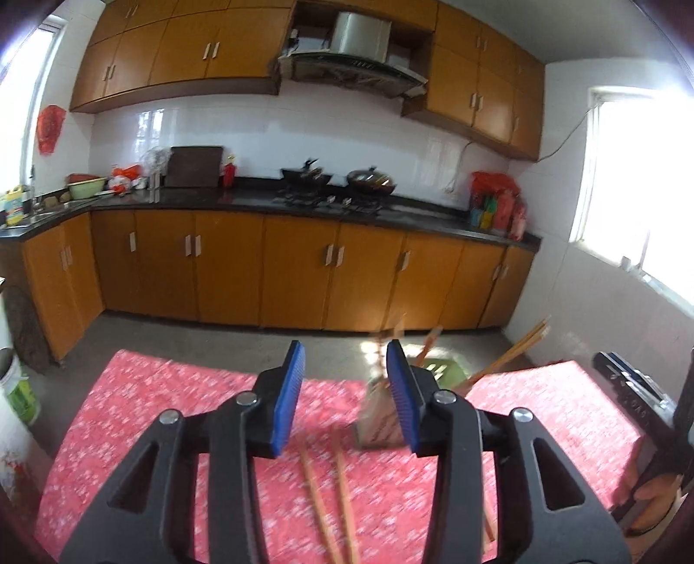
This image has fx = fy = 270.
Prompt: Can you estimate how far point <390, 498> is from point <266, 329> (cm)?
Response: 143.9 cm.

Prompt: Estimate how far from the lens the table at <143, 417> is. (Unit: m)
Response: 0.282 m.

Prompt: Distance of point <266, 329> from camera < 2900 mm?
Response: Yep.

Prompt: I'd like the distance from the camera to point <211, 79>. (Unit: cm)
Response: 103.3 cm.

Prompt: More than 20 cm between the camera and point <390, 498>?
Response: Yep.

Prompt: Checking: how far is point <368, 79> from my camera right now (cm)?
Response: 126.6 cm.

